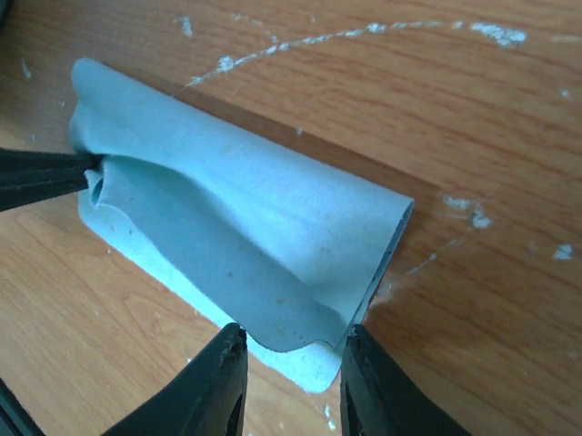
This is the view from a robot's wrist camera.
From where this photo was taken, how far away is pixel (31, 153)?
Answer:
approx. 12.5cm
If you measured from the camera, would pixel (245, 252) or pixel (504, 217) be closer?
Answer:
pixel (504, 217)
which one is more distant pixel (165, 337) or pixel (356, 317)
Answer:
pixel (165, 337)
Which of these two is further from the camera: pixel (390, 330), pixel (153, 332)?
Answer:
pixel (153, 332)
